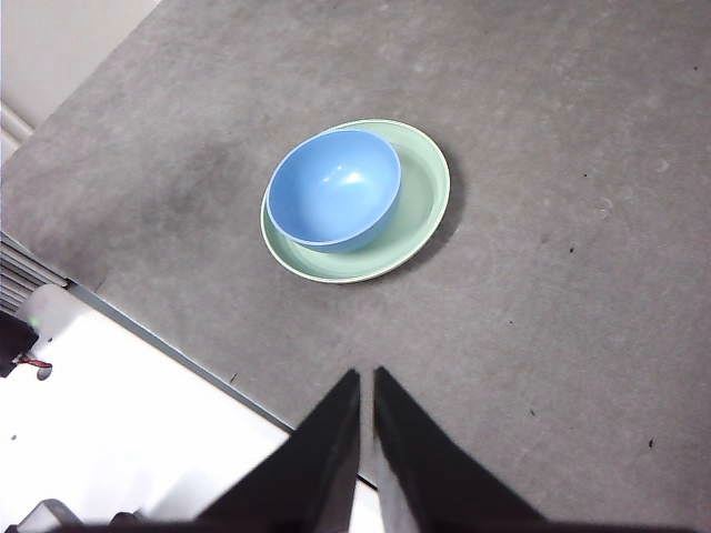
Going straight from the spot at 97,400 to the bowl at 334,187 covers 31.9 cm.
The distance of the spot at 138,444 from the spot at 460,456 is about 46.0 cm.
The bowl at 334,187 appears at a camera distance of 52.8 cm.
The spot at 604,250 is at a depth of 43.3 cm.
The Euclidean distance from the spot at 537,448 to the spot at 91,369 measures 43.2 cm.
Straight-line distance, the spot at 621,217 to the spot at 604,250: 3.7 cm.
